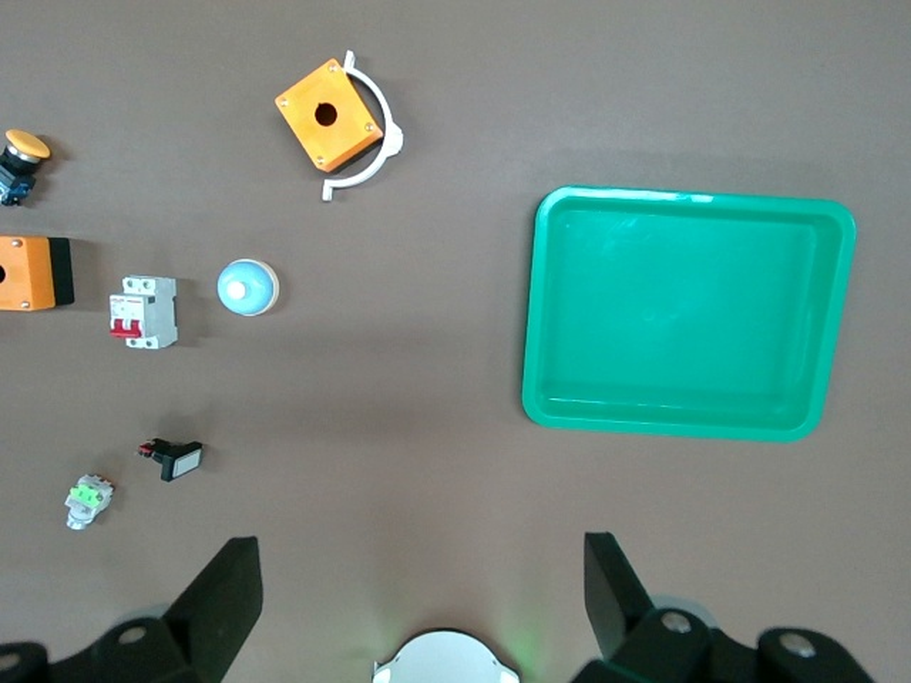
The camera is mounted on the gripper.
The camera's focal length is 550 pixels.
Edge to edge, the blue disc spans 62 mm.
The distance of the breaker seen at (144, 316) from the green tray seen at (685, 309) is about 585 mm.
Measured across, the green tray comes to 330 mm.
